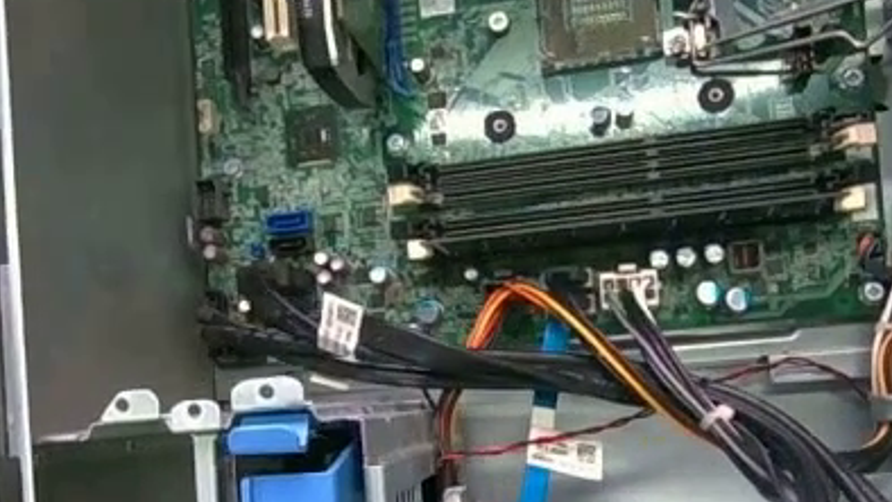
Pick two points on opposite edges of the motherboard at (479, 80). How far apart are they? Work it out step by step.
True size ≈ 24.8 cm
Opposite edges: (198, 80), (879, 80)
Size in pixels = 879 − 198 = 681 px
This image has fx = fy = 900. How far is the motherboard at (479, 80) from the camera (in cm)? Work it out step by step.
Depth = focal length × true size ÷ size in pixels = 900 × 24.8 ÷ 681 = 32.8 cm
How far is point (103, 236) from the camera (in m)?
0.265
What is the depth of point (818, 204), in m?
0.289
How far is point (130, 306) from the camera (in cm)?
28.4
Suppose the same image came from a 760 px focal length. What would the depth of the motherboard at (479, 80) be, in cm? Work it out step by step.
Depth = focal length × true size ÷ size in pixels = 760 × 24.8 ÷ 681 = 27.7 cm
